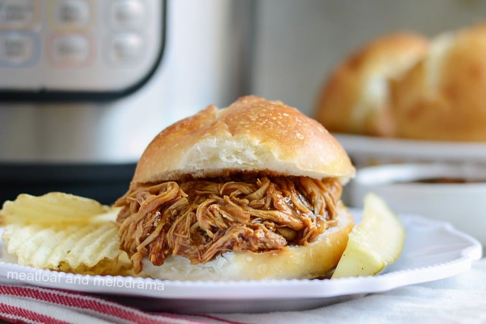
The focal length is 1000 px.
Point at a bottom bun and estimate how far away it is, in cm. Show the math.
Position in the image: (265, 262)
Opposite edges: (146, 274), (345, 247)
Apparent size = √((345 − 146)² + (274 − 247)²) = 201 px
Real size ≈ 9.1 cm
Distance = focal length × real size / apparent size = 1000 × 9.1 / 201 = 45.3 cm
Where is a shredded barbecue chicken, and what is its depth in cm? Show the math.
Position in the image: (224, 216)
Opposite edges: (121, 227), (337, 202)
Apparent size = √((337 − 121)² + (227 − 202)²) = 217 px
Real size ≈ 10.0 cm
Distance = focal length × real size / apparent size = 1000 × 10.0 / 217 = 46.1 cm
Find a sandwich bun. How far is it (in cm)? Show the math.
Position in the image: (249, 154)
Opposite edges: (144, 152), (350, 214)
Apparent size = √((350 − 144)² + (214 − 152)²) = 215 px
Real size ≈ 9.9 cm
Distance = focal length × real size / apparent size = 1000 × 9.9 / 215 = 46.0 cm
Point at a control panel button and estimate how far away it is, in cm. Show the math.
Position in the image: (70, 50)
Opposite edges: (52, 51), (91, 48)
Apparent size = √((91 − 52)² + (51 − 48)²) = 39 px
Real size ≈ 2.4 cm
Distance = focal length × real size / apparent size = 1000 × 2.4 / 39 = 61.5 cm
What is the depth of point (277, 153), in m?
0.451
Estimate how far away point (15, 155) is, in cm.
61.4
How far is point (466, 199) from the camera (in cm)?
57.9
